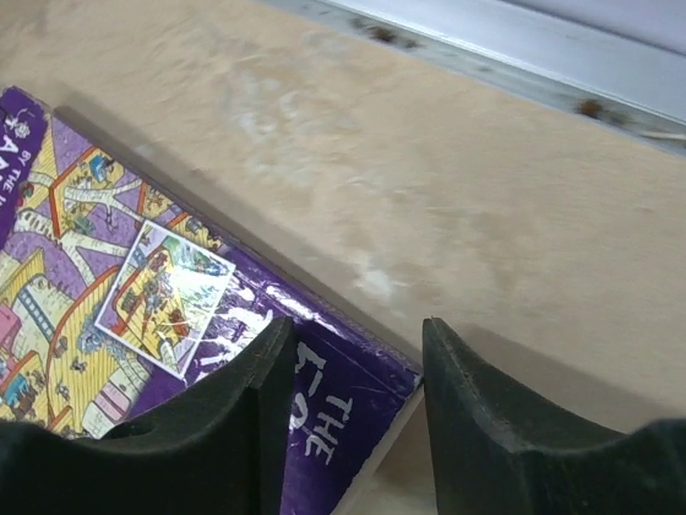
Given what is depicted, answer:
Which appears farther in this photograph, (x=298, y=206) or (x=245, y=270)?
(x=298, y=206)

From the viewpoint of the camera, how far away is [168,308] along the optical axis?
0.567 feet

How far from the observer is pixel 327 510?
0.148m

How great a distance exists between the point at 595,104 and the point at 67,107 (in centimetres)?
20.7

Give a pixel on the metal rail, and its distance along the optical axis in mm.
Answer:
(633, 55), 163 mm

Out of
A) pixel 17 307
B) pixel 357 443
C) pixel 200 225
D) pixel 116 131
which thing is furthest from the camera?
pixel 116 131

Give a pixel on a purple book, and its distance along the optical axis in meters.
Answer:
[81, 288], 0.185 meters

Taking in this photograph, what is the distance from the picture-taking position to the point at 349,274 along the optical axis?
174mm

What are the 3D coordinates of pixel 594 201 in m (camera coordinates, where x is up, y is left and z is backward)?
(0.016, -0.074, -0.153)

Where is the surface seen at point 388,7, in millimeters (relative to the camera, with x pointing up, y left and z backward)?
(92, -17, -197)

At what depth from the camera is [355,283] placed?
173mm

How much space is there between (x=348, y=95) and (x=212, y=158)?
56 mm

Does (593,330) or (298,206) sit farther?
(298,206)

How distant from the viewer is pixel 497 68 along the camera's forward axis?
0.594 feet

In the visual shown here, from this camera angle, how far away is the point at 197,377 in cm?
16.6

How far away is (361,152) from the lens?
0.181 metres

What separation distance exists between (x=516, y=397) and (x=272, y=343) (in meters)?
0.055

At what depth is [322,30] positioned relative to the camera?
195mm

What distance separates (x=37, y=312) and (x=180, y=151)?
0.077 meters
